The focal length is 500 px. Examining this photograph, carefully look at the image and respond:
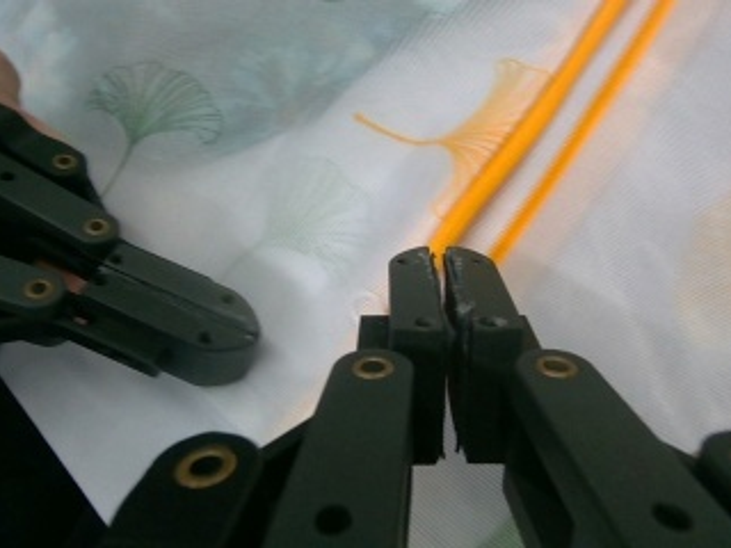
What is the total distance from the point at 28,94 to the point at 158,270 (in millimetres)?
148

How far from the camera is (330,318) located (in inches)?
5.23

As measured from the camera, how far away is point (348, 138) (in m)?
0.156

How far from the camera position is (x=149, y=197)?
0.589 ft

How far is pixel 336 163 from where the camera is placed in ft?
0.505

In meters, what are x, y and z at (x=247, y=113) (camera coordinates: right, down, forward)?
(-0.041, -0.057, 0.180)

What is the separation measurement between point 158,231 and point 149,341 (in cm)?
6.0

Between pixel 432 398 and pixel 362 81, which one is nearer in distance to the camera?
pixel 432 398

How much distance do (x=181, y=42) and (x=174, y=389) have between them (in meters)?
0.134

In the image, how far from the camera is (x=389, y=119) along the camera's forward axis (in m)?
0.152

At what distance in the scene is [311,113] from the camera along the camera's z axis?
168 mm

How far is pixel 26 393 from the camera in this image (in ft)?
0.561

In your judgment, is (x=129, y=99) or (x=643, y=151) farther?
(x=129, y=99)

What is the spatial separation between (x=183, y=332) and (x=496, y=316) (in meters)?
0.078

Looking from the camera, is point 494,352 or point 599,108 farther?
point 599,108

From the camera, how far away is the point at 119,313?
120 mm

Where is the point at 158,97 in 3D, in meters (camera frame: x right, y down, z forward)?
(-0.074, -0.064, 0.184)

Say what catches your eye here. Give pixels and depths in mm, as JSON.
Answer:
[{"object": "zipper", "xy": [542, 126], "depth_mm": 130}]
